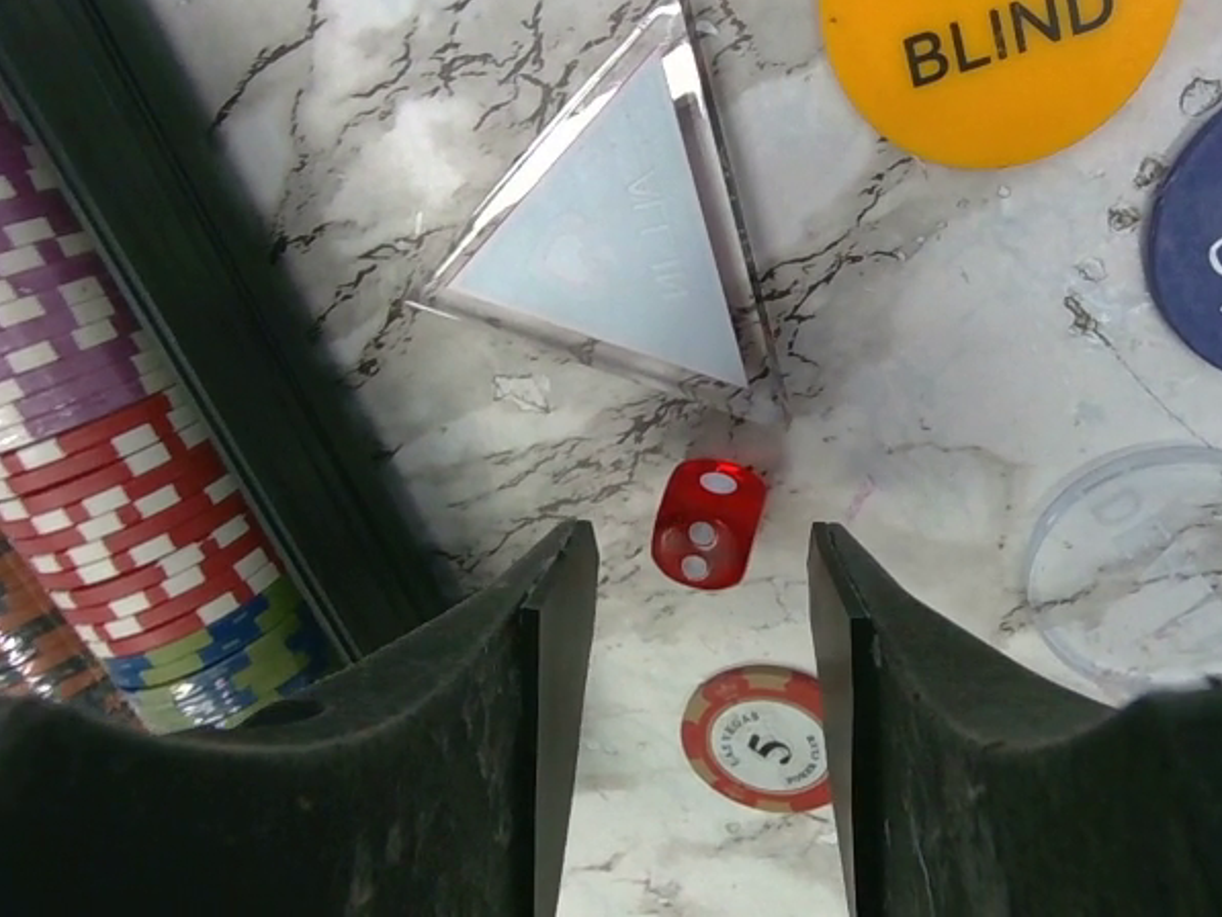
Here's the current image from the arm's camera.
the dice depth from viewpoint: 0.16 m.
